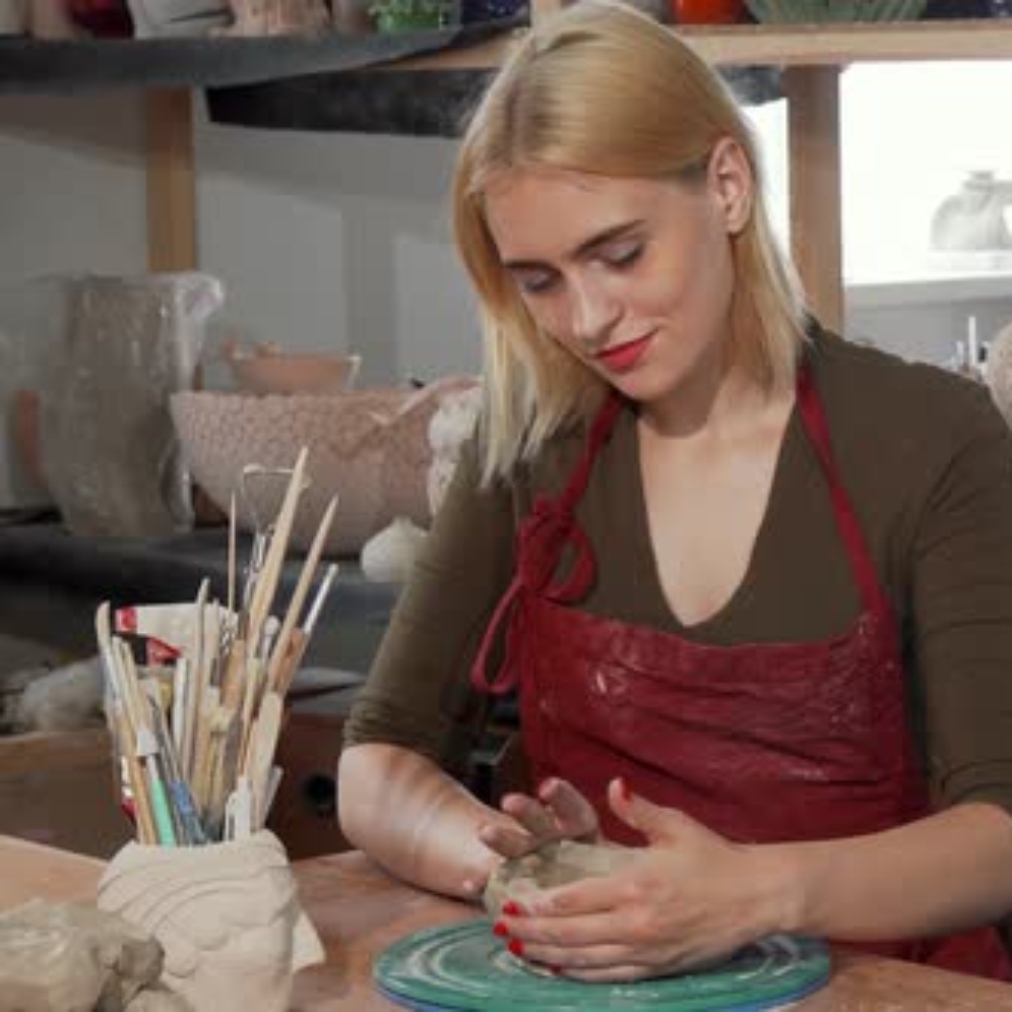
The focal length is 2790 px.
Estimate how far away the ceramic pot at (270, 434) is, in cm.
304.5
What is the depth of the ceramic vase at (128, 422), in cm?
328.9
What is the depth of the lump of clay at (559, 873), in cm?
161.2
